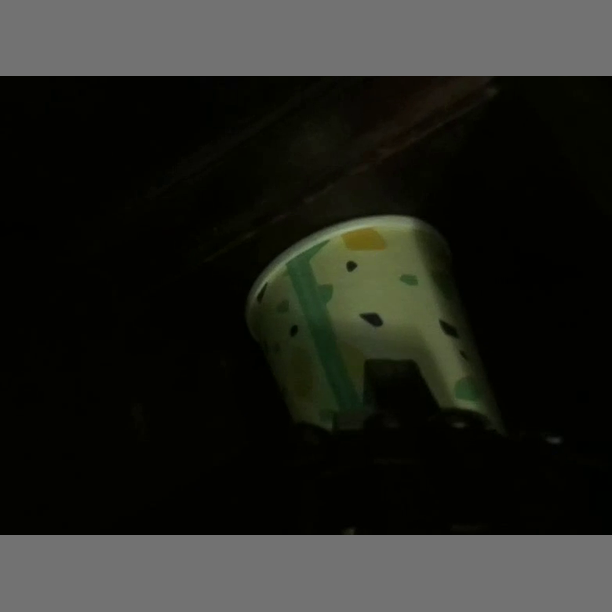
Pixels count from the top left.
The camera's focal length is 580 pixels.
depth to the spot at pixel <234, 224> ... 0.20m.
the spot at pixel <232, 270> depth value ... 0.22m.
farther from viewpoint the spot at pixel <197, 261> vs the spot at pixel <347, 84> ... The spot at pixel <197, 261>.
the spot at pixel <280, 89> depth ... 0.17m.
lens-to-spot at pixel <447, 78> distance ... 0.18m.
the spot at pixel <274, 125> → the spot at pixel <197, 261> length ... 0.06m.
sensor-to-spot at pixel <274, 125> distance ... 0.18m.
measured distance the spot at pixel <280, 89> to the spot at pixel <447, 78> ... 0.05m.
